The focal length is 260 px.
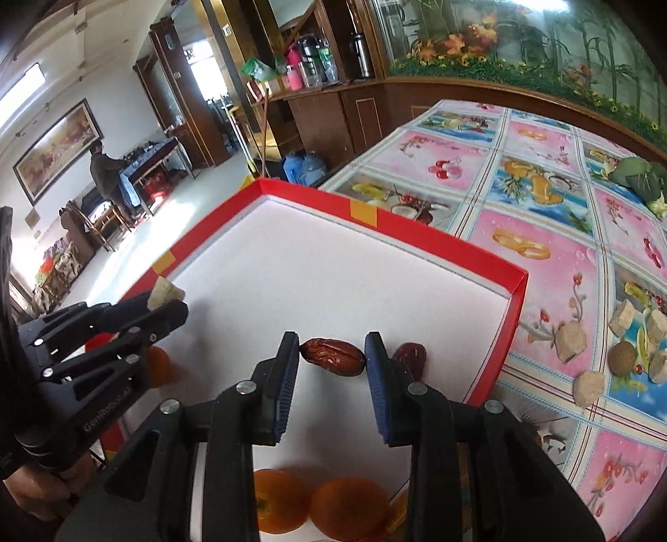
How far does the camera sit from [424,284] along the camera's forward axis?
0.16 meters

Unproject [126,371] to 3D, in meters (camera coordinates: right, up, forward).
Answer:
(-0.091, -0.044, 0.079)

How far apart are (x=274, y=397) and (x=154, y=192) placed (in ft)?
13.15

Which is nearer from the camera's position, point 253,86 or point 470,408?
point 470,408

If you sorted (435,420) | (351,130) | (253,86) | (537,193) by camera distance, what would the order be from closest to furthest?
(435,420) < (537,193) < (351,130) < (253,86)

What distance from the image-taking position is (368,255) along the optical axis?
185mm

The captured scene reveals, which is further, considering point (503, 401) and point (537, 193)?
point (537, 193)

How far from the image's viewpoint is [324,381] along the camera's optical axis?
5.17 inches

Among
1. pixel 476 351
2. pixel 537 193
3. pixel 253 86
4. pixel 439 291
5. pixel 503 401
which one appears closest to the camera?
pixel 503 401

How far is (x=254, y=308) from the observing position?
0.17 m

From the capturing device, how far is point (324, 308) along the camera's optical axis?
164 mm

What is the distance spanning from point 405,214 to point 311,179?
4.527 ft

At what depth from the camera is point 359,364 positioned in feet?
0.37

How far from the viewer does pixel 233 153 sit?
3.28m

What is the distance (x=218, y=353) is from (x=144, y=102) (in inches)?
199.09

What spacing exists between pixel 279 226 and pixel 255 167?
2162mm

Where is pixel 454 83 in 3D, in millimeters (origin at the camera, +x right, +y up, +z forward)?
(536, 829, 824)

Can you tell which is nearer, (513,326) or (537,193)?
(513,326)

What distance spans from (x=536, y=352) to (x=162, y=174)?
420.7 cm

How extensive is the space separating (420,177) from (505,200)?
9.6 centimetres

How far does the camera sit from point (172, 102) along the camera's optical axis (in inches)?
111.22

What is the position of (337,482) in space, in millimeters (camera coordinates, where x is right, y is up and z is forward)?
(2, -87, 80)

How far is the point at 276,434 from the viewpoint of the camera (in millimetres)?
64
